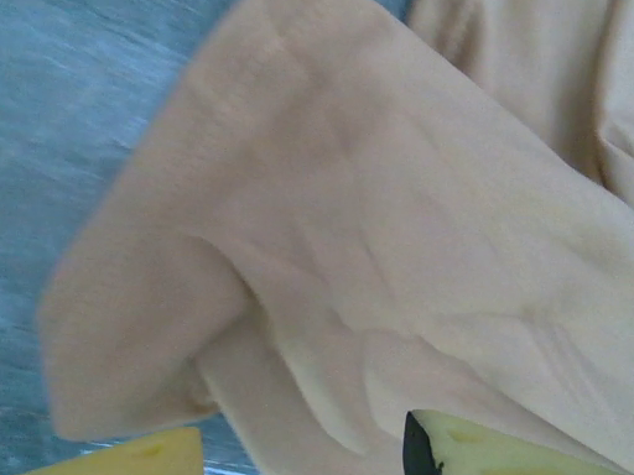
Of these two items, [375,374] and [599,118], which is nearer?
[375,374]

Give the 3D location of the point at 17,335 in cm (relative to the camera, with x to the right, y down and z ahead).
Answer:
(-7.8, 2.6, 12.1)

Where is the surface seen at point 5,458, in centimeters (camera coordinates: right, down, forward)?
(-8.3, 5.9, 12.3)

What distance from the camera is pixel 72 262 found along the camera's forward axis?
0.406 feet

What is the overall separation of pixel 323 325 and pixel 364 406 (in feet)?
0.093

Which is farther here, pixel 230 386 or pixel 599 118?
pixel 599 118

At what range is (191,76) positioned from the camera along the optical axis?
128mm

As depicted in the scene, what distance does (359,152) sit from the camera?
140 millimetres

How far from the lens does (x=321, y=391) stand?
143mm

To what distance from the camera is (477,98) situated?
146 millimetres

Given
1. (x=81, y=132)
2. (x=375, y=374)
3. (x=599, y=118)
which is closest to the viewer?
(x=81, y=132)

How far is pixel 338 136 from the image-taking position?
0.139 meters

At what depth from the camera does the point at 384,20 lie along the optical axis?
14.2cm

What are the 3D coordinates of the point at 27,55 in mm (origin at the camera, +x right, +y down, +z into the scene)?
(-70, -45, 117)

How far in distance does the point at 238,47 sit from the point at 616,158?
12.8cm

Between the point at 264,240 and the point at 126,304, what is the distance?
0.135ft

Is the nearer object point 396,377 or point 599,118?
point 396,377

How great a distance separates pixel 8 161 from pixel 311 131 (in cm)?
7.8

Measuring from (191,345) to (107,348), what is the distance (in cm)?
2.2

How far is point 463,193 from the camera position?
0.478 ft

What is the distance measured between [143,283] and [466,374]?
0.100 m

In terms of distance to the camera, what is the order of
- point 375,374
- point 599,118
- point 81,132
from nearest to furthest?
point 81,132
point 375,374
point 599,118

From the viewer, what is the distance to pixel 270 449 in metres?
0.141
